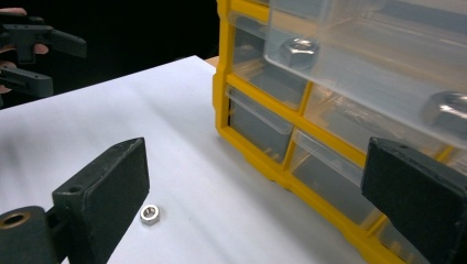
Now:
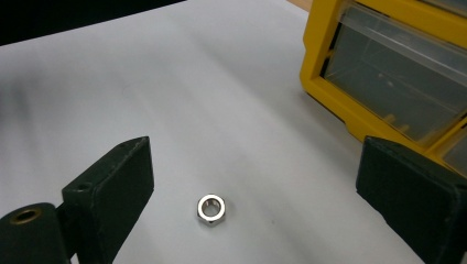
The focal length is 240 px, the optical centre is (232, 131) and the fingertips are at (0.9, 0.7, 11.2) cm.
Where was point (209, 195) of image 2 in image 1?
[148, 204]
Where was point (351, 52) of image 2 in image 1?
[240, 112]
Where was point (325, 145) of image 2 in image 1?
[231, 171]
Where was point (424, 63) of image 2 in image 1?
[269, 124]
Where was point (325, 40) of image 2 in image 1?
[223, 104]
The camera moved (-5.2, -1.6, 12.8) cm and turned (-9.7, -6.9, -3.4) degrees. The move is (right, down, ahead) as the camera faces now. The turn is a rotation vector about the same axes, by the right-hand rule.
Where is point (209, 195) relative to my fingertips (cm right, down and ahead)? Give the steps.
Match in image 1: (148, 204)
Lens distortion: small
With the camera's turn undone = (148, 204) rotated by (9.7, 6.9, 3.4) degrees = (179, 156)
Parallax in y = 156 - 195 = -39 px
Pixels from centre = 156 - 131 = 25 px
Depth = (focal length * move down - pixels from centre * move ahead) / parallax = (240 * (-1.6) - 25 * 12.8) / (-39) = (-384 - 320) / (-39) = -704 / (-39) = 18.1 cm
Right of the camera = (x - centre x) * depth / focal length = (209 - 232) * 18.1 / 240 = -1.7 cm
Down from the camera = (y - centre y) * depth / focal length = (195 - 131) * 18.1 / 240 = 4.8 cm
From the fingertips = (right, down, depth) - fingertips = (-1.7, 4.8, 18.1) - (0.9, 0.7, 11.2) = (-2.6, 4.1, 6.9) cm
Between the fingers? no
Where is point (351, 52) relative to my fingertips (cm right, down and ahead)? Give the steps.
Match in image 1: (240, 112)
Lens distortion: small
With the camera's turn undone = (240, 112) rotated by (9.7, 6.9, 3.4) degrees = (272, 71)
Parallax in x = 272 - 351 = -79 px
Pixels from centre = 272 - 232 = 40 px
Depth = (focal length * move right - pixels from centre * move ahead) / parallax = (240 * (-5.2) - 40 * 12.8) / (-79) = (-1248 - 512) / (-79) = -1760 / (-79) = 22.3 cm
Right of the camera: about 11.2 cm
Down from the camera: about -7.5 cm
From the fingertips = (right, down, depth) - fingertips = (11.2, -7.5, 22.3) - (0.9, 0.7, 11.2) = (10.3, -8.2, 11.1) cm
Between the fingers? no
